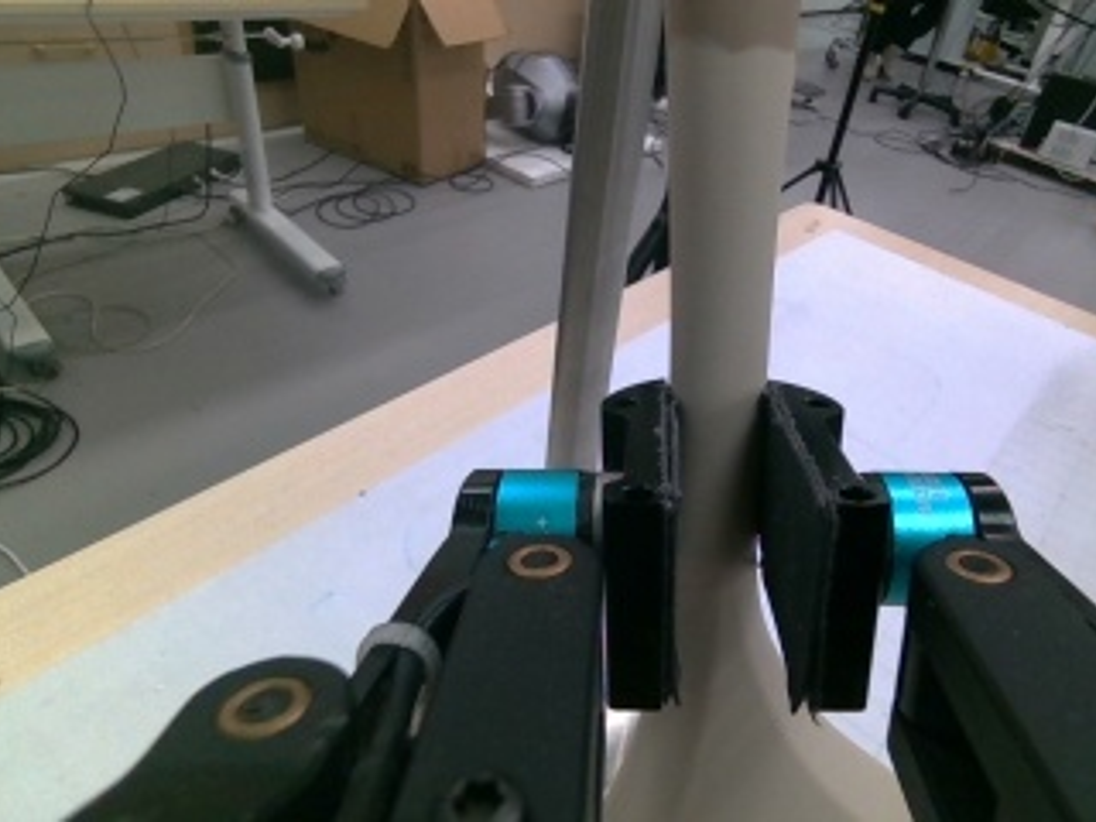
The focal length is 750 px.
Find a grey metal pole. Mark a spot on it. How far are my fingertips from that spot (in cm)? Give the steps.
Where the fingertips would meet: pixel (707, 459), depth: about 11.4 cm
Grey metal pole: pixel (604, 220), depth: about 20.1 cm
Ahead = object depth - fingertip depth = 20.1 - 11.4 = 8.7 cm
Right of the fingertips: about -2.0 cm
Down from the fingertips: about -5.9 cm
Straight-line distance = sqrt(ahead^2 + right^2 + down^2) = sqrt(8.7^2 + (-2.0)^2 + (-5.9)^2) = 10.7 cm
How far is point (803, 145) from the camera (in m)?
3.18
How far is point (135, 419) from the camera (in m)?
1.31
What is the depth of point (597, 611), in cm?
6.4
